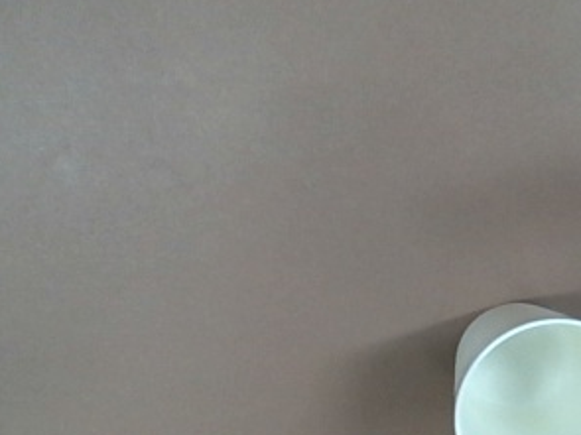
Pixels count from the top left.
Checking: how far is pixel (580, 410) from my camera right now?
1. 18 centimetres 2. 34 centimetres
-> 2. 34 centimetres
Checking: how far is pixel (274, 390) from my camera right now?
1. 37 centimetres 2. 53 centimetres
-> 1. 37 centimetres
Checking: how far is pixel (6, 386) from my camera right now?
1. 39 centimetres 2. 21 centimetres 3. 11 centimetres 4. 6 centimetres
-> 1. 39 centimetres
